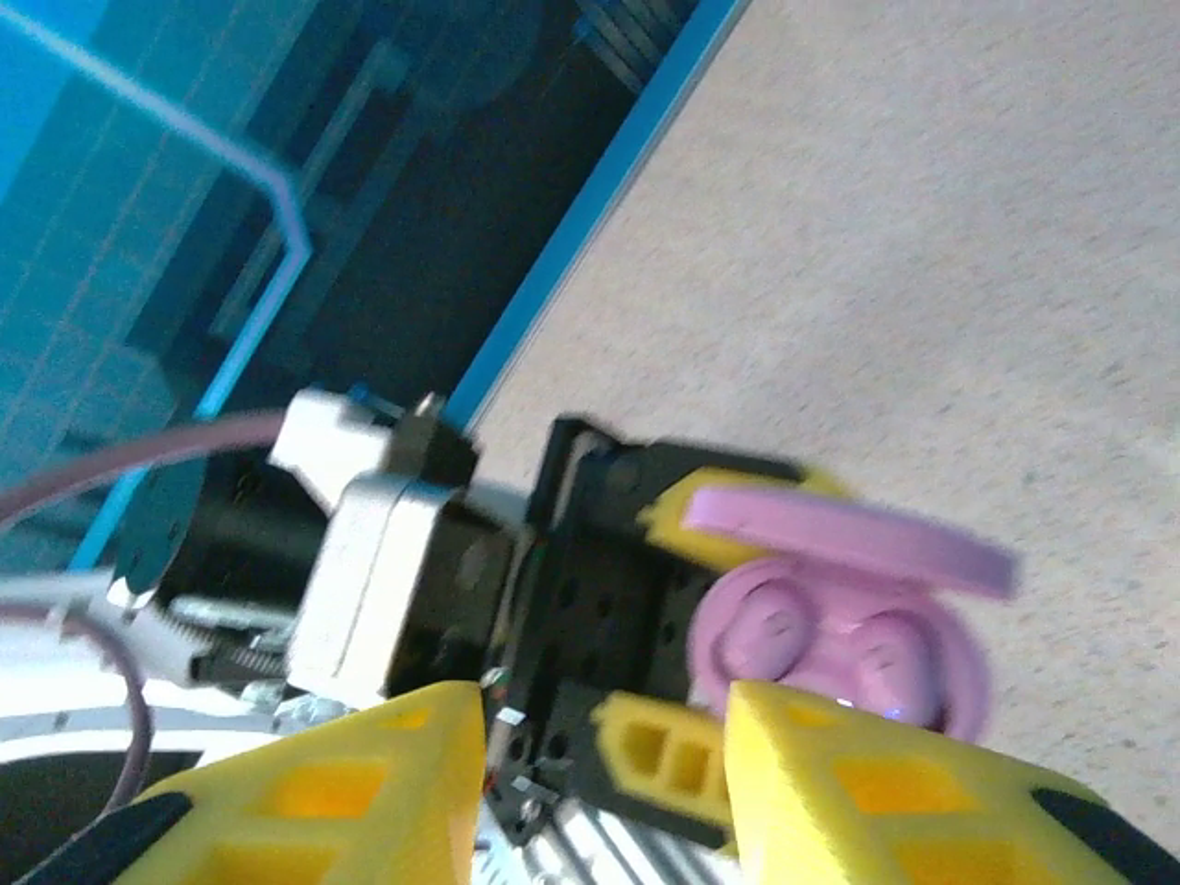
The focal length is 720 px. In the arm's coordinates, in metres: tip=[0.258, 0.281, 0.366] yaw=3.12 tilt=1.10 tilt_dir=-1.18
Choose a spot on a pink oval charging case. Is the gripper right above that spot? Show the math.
Pink oval charging case: at (837, 618)
Spot straight below the gripper: (1064, 800)
Gap right in the picture ≈ 0.008 m (as if seen from straight overhead; perspective puts the point's pixel left of the landing spot)
Gap up in the picture ≈ 0.025 m
Picture right, in the arm's axes = (cos(yaw), sin(yaw)) = (cos(3.12), sin(3.12)) = (-1.000, 0.022)
Picture up, in the arm's axes = (-sin(yaw), cos(yaw)) = (-0.022, -1.000)
Move = gap right × picture right + gap up × picture up = 0.008 × (-1.000, 0.022) + 0.025 × (-0.022, -1.000) = (-0.009, -0.025) m
Target = tip + move = (0.258, 0.281) + (-0.009, -0.025) = (0.249, 0.256) m
Length of the move = √((-0.009)² + (-0.025)²) = 0.027 m
Lined up (within 0.02 m)? 0.027 ≥ 0.02, so no
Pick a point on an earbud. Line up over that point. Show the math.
Earbud: at (767, 635)
Spot straight below the gripper: (1064, 800)
Gap right in the picture ≈ -0.005 m
Gap up in the picture ≈ 0.023 m
Picture right, in the arm's axes = (cos(yaw), sin(yaw)) = (cos(3.12), sin(3.12)) = (-1.000, 0.022)
Picture up, in the arm's axes = (-sin(yaw), cos(yaw)) = (-0.022, -1.000)
Move = gap right × picture right + gap up × picture up = -0.005 × (-1.000, 0.022) + 0.023 × (-0.022, -1.000) = (0.004, -0.023) m
Target = tip + move = (0.258, 0.281) + (0.004, -0.023) = (0.262, 0.258) m
Length of the move = √(0.004² + (-0.023)²) = 0.023 m
Lined up before the move (within 0.02 m)? 0.023 ≥ 0.02, so no
